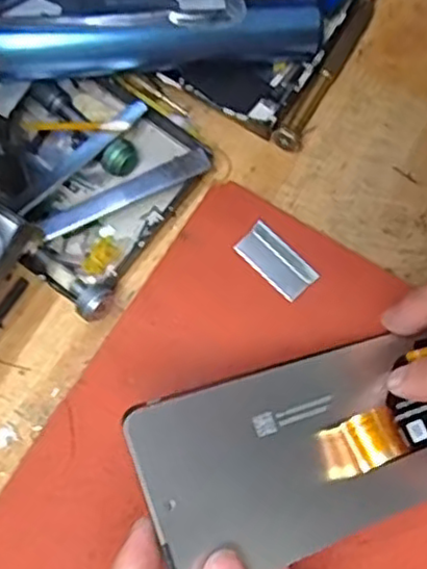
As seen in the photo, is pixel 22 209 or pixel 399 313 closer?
pixel 399 313

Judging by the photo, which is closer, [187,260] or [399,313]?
[399,313]

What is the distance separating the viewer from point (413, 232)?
1.117 ft

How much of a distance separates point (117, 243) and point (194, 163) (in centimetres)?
5.2

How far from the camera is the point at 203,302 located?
1.069 ft

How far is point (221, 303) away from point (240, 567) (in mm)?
130

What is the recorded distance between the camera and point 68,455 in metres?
0.302

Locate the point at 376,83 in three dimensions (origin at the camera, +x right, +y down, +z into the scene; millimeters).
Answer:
(84, -102, 365)

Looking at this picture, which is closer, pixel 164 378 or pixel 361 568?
pixel 361 568

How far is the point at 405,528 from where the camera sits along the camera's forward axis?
29.3 cm

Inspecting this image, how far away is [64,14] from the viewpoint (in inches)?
11.95

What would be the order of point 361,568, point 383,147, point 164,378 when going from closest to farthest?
point 361,568 < point 164,378 < point 383,147

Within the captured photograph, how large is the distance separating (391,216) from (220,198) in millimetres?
84

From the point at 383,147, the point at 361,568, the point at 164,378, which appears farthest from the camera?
the point at 383,147

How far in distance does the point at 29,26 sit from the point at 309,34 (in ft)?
0.425

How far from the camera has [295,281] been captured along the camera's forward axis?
0.326 m

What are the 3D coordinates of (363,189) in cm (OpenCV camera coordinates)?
(7.4, -4.6, 34.6)

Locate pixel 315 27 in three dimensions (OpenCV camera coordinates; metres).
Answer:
(0.048, -0.121, 0.341)

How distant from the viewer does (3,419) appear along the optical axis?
31.1 cm

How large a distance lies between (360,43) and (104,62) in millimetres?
135

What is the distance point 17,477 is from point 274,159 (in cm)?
19.5

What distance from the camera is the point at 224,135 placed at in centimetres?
35.4

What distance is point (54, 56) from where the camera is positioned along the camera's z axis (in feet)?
1.044
